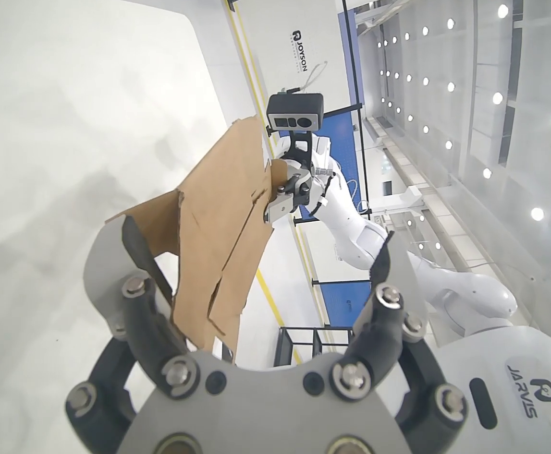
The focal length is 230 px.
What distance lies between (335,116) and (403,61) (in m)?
4.93

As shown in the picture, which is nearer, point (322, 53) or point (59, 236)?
point (59, 236)

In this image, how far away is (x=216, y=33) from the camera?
1.94 m

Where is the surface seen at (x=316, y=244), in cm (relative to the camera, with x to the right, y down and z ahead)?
(71.1, 29.4, 401.5)

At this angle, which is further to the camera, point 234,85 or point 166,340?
point 234,85

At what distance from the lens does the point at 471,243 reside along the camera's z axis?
188.94 inches

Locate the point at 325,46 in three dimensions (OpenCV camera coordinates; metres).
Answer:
(0.536, -1.927, 2.352)

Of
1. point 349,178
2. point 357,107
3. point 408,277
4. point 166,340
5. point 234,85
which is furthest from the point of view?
point 349,178

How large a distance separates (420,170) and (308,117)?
22.489ft

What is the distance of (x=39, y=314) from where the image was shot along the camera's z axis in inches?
7.59

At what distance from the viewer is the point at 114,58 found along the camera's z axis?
292 mm

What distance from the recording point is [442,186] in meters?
5.46

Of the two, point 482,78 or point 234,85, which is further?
point 482,78

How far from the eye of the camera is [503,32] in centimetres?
319.8

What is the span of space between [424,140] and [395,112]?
1243 millimetres

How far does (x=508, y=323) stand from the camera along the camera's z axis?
1.394ft

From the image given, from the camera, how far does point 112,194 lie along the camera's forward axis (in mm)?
281

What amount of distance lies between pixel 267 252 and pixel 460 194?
16.131 ft

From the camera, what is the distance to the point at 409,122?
6.04m

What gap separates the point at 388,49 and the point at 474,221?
15.421 feet

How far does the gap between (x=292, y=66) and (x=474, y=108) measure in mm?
3946

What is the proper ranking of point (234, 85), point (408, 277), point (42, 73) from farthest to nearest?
point (234, 85) > point (42, 73) > point (408, 277)

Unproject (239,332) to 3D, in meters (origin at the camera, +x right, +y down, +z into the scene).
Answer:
(-0.277, 0.825, 1.788)
